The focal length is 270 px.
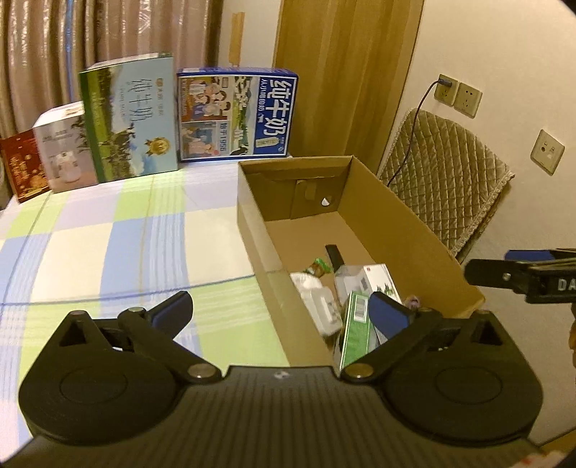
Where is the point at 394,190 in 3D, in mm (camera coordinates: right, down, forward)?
(396, -132, 878)

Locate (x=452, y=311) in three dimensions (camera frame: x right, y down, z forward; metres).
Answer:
(0.227, 0.111, 0.291)

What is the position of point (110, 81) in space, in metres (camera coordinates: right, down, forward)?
(-0.335, -0.288, 0.390)

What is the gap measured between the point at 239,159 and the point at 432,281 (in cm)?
52.9

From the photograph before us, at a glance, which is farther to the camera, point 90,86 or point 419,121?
point 419,121

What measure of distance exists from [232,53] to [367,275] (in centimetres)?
97.0

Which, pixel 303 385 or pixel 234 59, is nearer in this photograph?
pixel 303 385

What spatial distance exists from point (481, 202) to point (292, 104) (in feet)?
1.835

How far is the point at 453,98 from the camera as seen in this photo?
0.636m

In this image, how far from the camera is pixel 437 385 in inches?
1.88

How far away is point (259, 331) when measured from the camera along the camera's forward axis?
337 mm

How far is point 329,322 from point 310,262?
0.161 meters

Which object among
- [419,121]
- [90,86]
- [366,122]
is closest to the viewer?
[90,86]

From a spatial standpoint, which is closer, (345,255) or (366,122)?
(345,255)

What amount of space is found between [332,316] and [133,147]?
1.721ft

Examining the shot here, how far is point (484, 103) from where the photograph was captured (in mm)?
545

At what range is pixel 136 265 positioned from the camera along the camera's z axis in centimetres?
38.5

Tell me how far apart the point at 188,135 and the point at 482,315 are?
2.109 feet

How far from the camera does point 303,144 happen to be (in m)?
0.822

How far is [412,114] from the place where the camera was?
2.466ft

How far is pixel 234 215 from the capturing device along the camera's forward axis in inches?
19.96

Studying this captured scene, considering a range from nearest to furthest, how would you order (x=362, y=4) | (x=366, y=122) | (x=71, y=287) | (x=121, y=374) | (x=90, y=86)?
1. (x=121, y=374)
2. (x=71, y=287)
3. (x=90, y=86)
4. (x=362, y=4)
5. (x=366, y=122)

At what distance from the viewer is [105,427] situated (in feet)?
0.111
